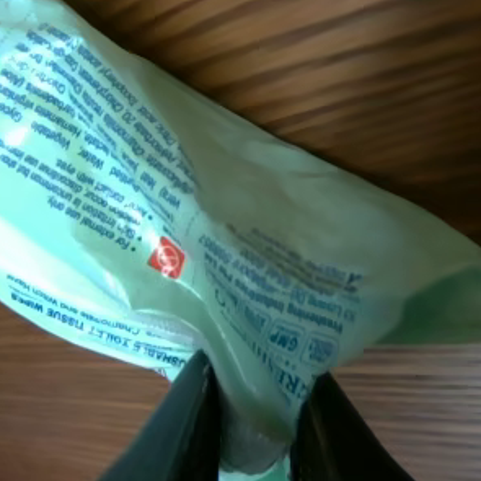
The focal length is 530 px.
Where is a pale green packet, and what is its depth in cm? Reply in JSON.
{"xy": [155, 229], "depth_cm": 8.6}
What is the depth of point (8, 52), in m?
0.09
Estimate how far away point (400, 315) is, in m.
0.09
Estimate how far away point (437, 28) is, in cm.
8.7
